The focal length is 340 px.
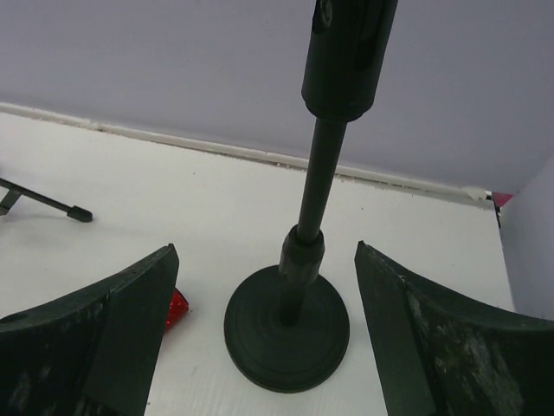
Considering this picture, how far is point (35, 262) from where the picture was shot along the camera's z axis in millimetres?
326

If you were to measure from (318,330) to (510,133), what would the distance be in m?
0.288

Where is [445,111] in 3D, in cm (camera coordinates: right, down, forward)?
(17.3, -10.3, 35.2)

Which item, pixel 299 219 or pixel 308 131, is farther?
pixel 308 131

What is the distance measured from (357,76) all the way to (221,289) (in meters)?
0.261

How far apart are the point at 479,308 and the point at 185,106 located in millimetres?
400

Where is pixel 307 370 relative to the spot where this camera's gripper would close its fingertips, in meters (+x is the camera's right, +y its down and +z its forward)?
(0.029, 0.108, 0.121)

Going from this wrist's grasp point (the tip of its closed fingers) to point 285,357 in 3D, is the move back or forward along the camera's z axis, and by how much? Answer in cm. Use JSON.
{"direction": "forward", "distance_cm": 12.5}

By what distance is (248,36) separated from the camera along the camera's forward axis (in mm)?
331

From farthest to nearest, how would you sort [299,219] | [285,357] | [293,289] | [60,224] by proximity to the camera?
[60,224] → [285,357] → [293,289] → [299,219]

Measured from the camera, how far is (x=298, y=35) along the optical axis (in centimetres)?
32.1

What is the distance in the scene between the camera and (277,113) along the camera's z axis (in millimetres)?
397

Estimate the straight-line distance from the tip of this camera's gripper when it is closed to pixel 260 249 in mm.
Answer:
201

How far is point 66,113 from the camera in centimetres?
45.8

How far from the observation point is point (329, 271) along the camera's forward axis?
0.337m

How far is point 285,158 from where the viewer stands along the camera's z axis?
428 mm

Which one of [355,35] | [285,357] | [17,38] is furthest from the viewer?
[17,38]

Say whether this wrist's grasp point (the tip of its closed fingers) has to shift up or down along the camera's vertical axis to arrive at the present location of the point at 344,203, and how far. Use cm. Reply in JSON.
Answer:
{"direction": "up", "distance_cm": 2.7}

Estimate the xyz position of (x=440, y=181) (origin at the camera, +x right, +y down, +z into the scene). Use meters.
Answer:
(0.202, -0.036, 0.425)

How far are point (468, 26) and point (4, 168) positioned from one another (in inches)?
19.93

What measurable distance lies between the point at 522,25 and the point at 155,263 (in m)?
0.338

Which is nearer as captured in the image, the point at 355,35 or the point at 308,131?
the point at 355,35

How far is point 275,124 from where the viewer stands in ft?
1.340

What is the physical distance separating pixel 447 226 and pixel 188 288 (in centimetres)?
28.7

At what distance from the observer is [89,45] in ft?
1.227

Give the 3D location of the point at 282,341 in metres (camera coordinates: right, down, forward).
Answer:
(0.003, 0.109, 0.280)
